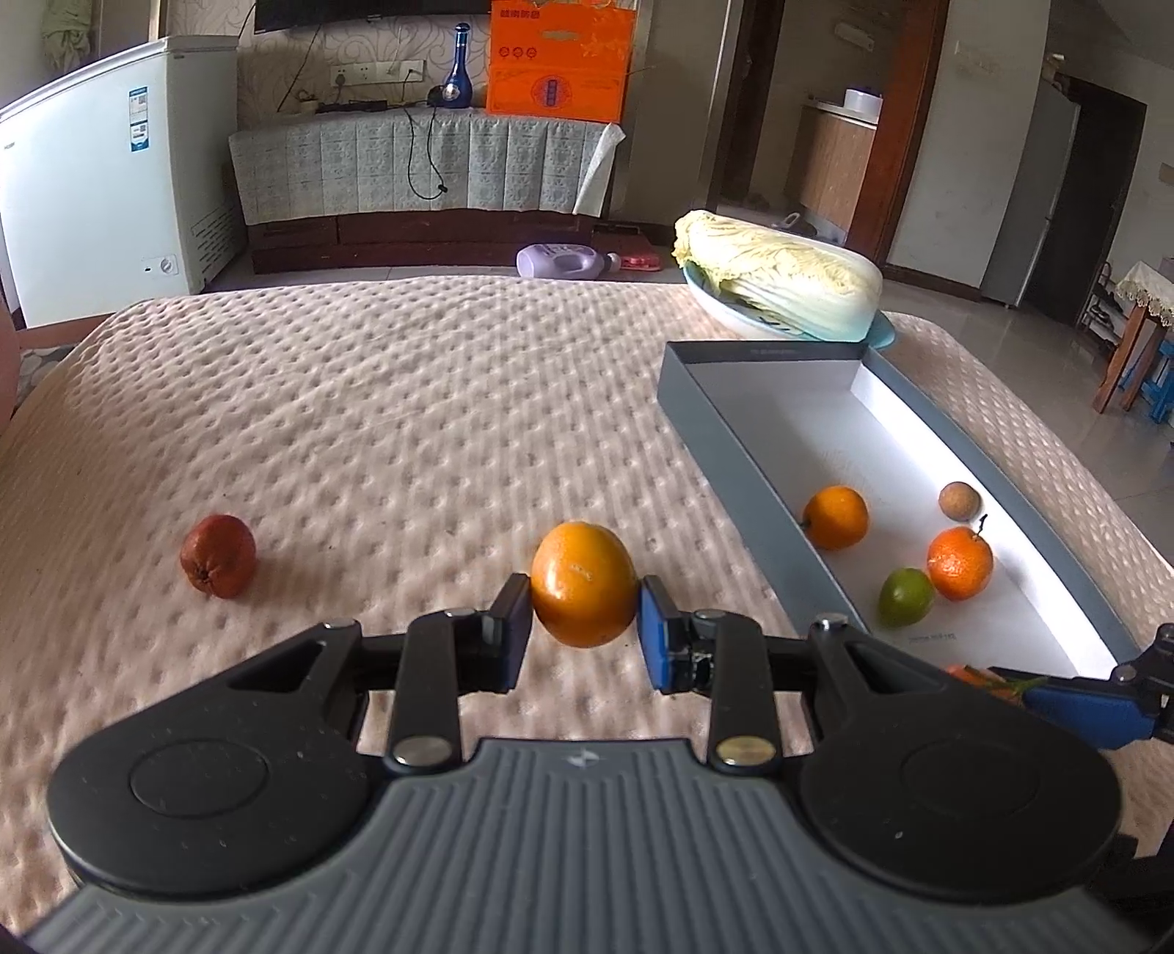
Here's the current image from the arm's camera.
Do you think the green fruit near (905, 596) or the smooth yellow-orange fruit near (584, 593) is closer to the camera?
The smooth yellow-orange fruit is in front.

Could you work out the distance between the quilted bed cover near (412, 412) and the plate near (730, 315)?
approx 0.242 m

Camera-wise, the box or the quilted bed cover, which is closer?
The closer one is the box.

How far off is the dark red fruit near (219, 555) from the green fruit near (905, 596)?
Estimated: 0.290 m.

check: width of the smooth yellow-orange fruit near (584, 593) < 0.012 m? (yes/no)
No.

